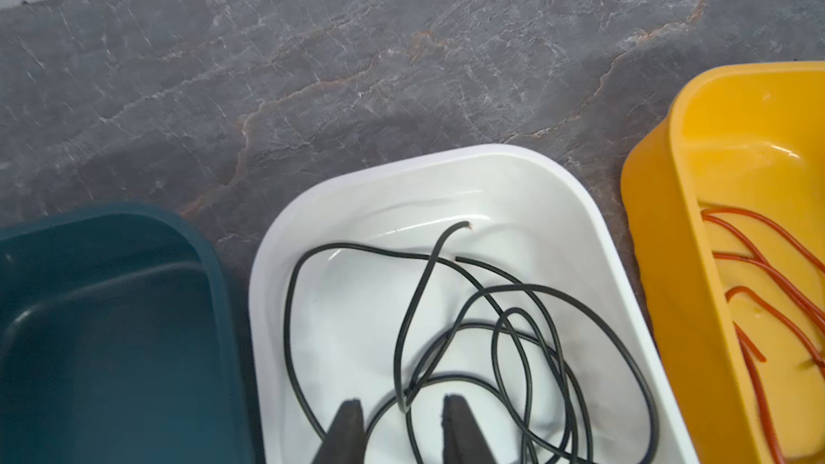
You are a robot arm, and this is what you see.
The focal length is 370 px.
Which of these two is closer to the gripper's fingertips: the white bin near column 541, row 233 or the orange bin near column 790, row 141?
Options: the orange bin | the white bin
Answer: the white bin
With the white bin near column 541, row 233 as reference, answer right or left: where is the blue bin near column 62, row 418 in the image?
Options: left | right
Answer: left
To land on the orange bin near column 790, row 141, should the blue bin near column 62, row 418 move up or down on screen?
Options: down | up
Answer: up
Would the gripper's fingertips stop short of the blue bin near column 62, row 418 on a forward move of 33 mm?
Options: No | Yes
Answer: Yes
